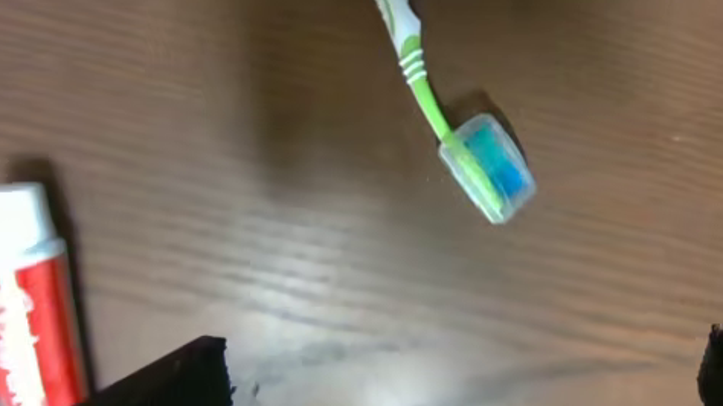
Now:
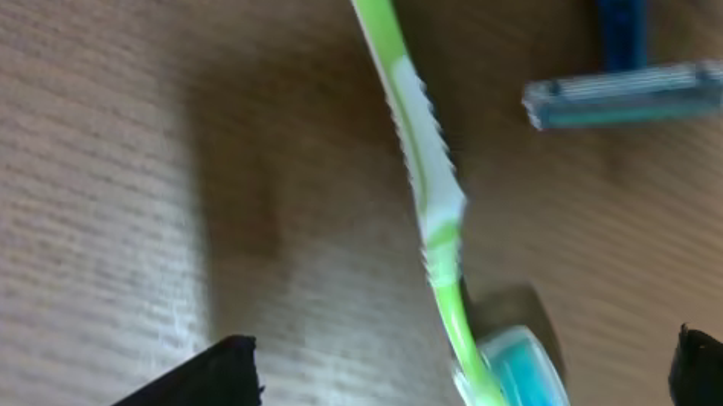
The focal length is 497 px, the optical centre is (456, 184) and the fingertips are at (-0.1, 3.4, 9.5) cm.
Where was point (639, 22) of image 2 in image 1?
out of view
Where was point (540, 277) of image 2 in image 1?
[489, 83]
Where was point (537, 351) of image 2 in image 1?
[498, 131]
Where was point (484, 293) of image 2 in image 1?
[452, 100]
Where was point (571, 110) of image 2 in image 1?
out of view
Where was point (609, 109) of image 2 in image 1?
out of view
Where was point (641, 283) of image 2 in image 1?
[563, 77]
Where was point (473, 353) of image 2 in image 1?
[450, 134]
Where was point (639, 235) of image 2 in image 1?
[552, 41]
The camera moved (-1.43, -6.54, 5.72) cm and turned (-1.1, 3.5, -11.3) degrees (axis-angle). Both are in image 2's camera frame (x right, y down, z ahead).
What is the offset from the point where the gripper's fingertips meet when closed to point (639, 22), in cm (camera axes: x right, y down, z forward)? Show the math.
Match in image 1: out of view, so can't triangulate
Depth ~ 11.5 cm
Right of the camera = (x - centre x) * depth / focal length = (639 - 456) * 11.5 / 497 = 4.2 cm
Down from the camera = (y - centre y) * depth / focal length = (22 - 184) * 11.5 / 497 = -3.7 cm
From the fingertips = (right, down, depth) - fingertips = (4.2, -3.7, 11.5) - (-0.1, 3.4, 9.5) = (4.3, -7.1, 2.0) cm
Between the fingers? no
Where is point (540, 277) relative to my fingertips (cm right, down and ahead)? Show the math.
Match in image 1: (489, 83)
Lens distortion: small
With the camera's turn undone = (489, 83) rotated by (1.1, -3.5, 11.3) degrees = (479, 79)
Parallax in y = 79 - 277 = -198 px
Pixels from centre = 79 - 184 = -105 px
Depth = (focal length * move down - pixels from centre * move ahead) / parallax = (497 * (-6.54) - (-105) * 5.72) / (-198) = (-3250.38 - (-600.6)) / (-198) = -2649.78 / (-198) = 13.4 cm
Right of the camera = (x - centre x) * depth / focal length = (540 - 456) * 13.4 / 497 = 2.3 cm
Down from the camera = (y - centre y) * depth / focal length = (277 - 184) * 13.4 / 497 = 2.5 cm
From the fingertips = (right, down, depth) - fingertips = (2.3, 2.5, 13.4) - (-0.1, 3.4, 9.5) = (2.4, -0.9, 3.9) cm
Between the fingers? no
